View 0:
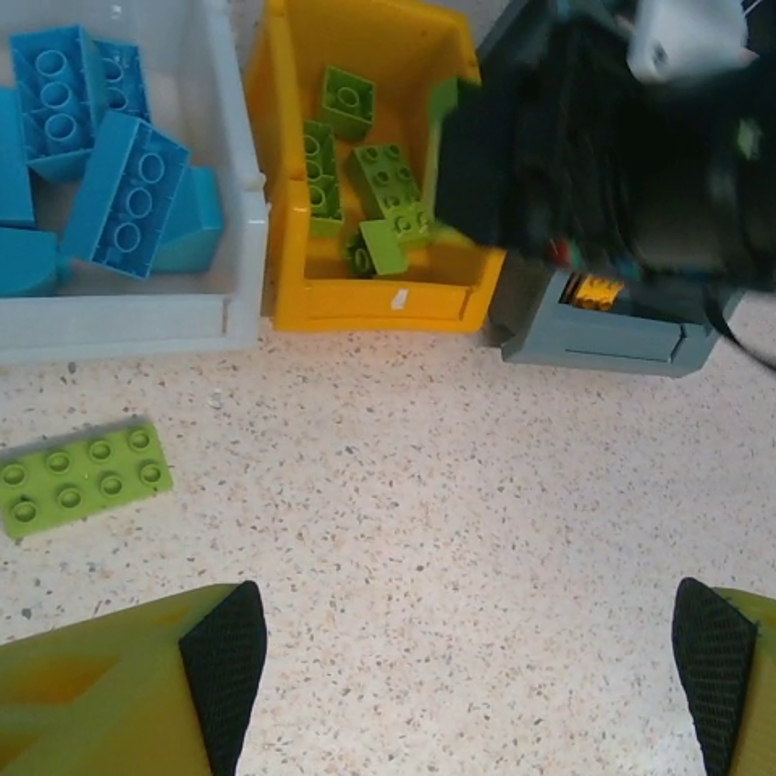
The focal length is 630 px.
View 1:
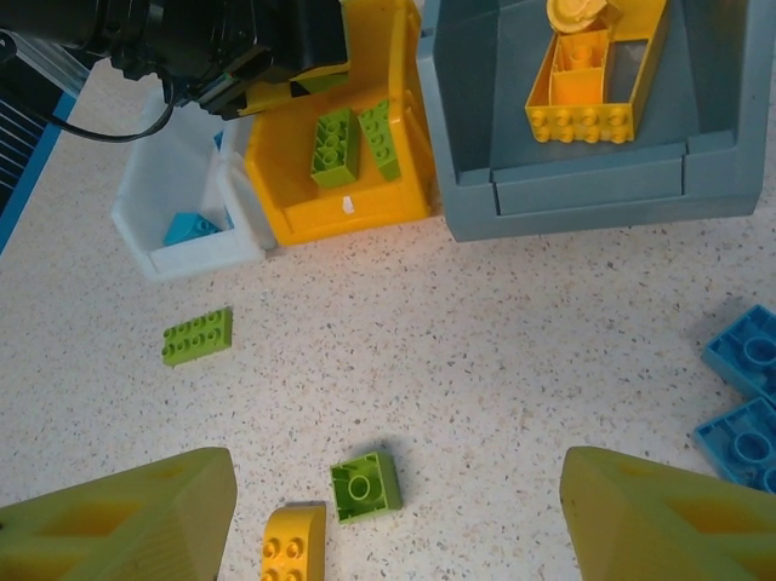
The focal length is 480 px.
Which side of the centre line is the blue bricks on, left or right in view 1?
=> Right
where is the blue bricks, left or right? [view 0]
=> Left
